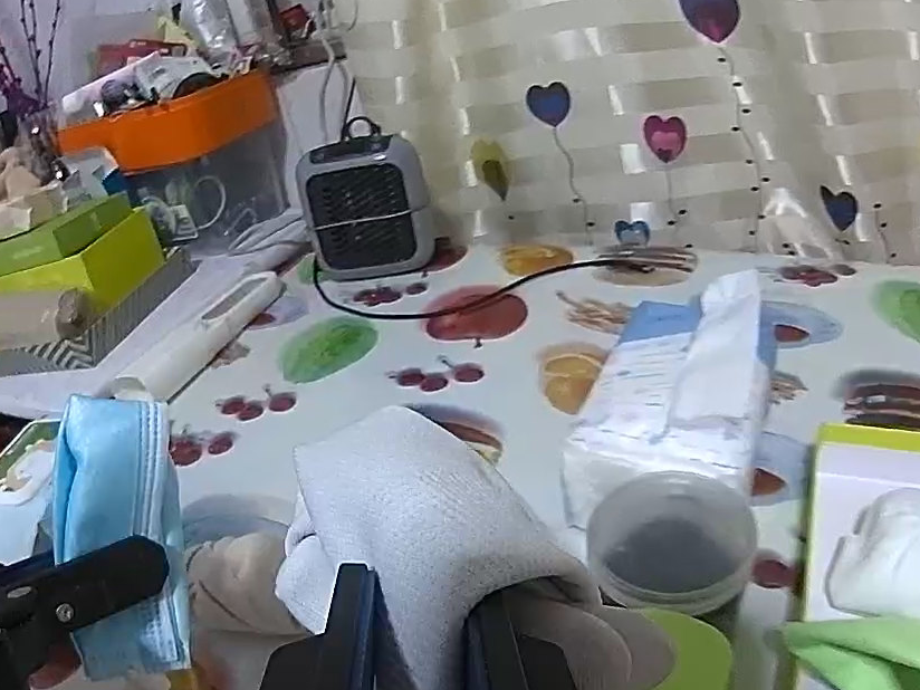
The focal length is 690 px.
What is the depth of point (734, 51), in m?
0.569
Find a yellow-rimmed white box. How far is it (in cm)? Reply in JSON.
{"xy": [850, 452], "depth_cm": 30.5}
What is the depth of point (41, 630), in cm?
14.7
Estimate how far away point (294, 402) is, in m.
0.505
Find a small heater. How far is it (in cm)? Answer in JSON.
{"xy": [366, 205], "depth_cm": 61.8}
